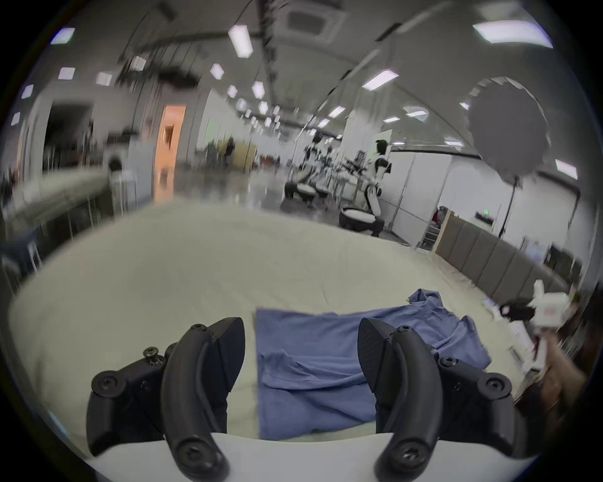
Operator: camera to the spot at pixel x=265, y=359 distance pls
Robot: 24.8 centimeters, roughly.
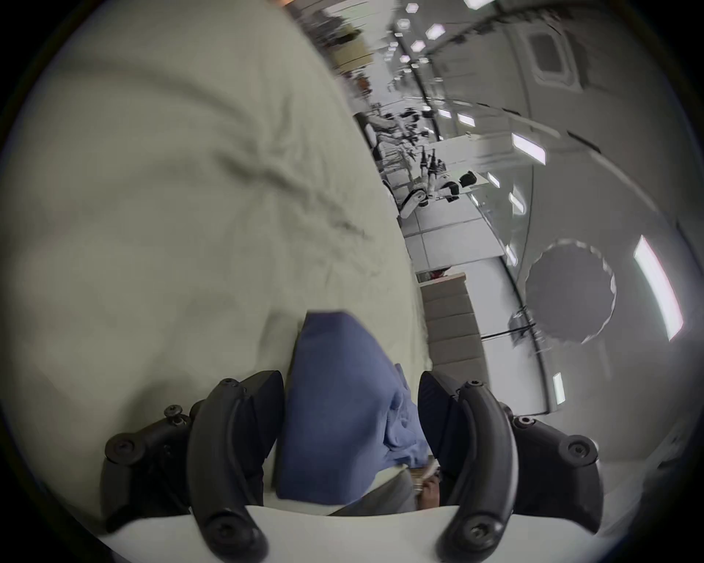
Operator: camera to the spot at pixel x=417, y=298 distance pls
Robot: 109.6 centimeters, roughly.
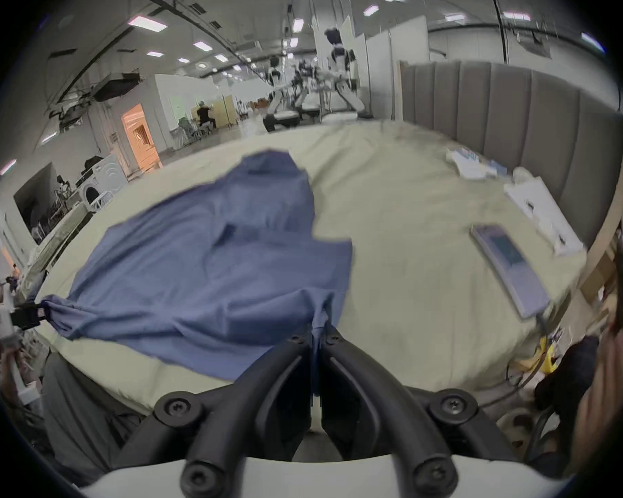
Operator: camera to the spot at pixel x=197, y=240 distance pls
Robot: 27.3 centimeters, roughly.
